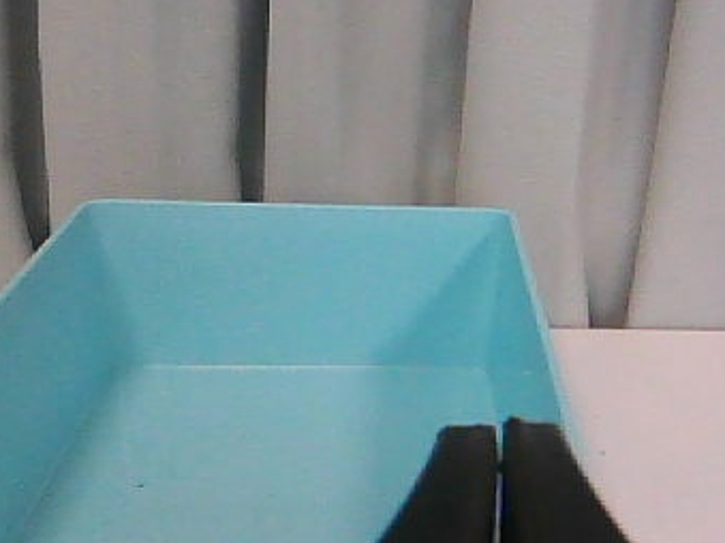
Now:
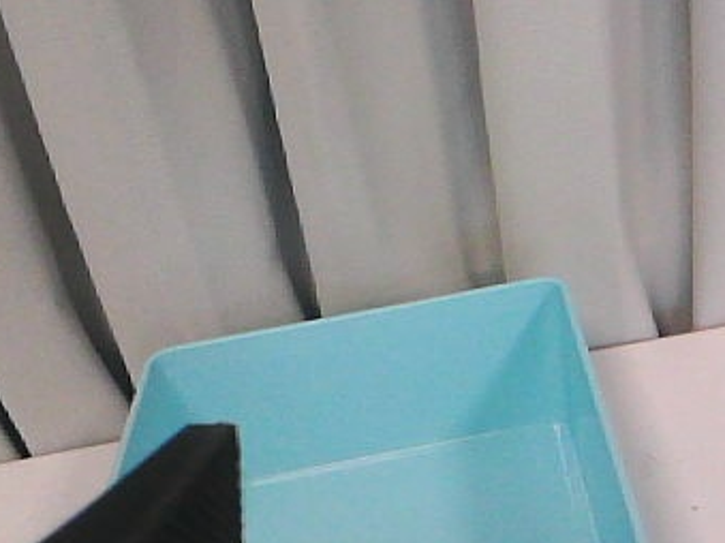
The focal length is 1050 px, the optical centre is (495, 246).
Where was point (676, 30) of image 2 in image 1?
[662, 12]
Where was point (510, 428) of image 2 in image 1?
[428, 369]
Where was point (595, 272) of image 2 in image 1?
[541, 243]
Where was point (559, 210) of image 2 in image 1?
[519, 167]
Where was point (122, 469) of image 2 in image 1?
[35, 270]
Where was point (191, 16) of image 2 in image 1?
out of view
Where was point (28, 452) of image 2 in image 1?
out of view
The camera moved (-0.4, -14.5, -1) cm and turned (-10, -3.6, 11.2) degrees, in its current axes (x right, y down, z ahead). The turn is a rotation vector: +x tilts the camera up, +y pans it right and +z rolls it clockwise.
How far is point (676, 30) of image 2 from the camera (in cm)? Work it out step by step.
Same point in image 1: (662, 12)
Lens distortion: small
Corrected for the turn = (662, 12) rotated by (10, 3.6, -11.2) degrees = (671, -231)
Shift in y = -231 - 30 = -261 px
Pixels from centre = -231 - 246 = -477 px
Depth = (focal length × move down - pixels from centre × move ahead) / shift = (1050 × (-14.5) - (-477) × (-1)) / (-261) = (-15225 - 477) / (-261) = -15702 / (-261) = 60.2 cm
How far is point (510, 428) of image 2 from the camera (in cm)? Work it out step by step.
Same point in image 1: (428, 369)
Lens distortion: small
Corrected for the turn = (428, 369) rotated by (10, 3.6, -11.2) degrees = (501, 190)
Shift in y = 190 - 428 = -238 px
Pixels from centre = 190 - 246 = -56 px
Depth = (focal length × move down - pixels from centre × move ahead) / shift = (1050 × (-14.5) - (-56) × (-1)) / (-238) = (-15225 - 56) / (-238) = -15281 / (-238) = 64.2 cm
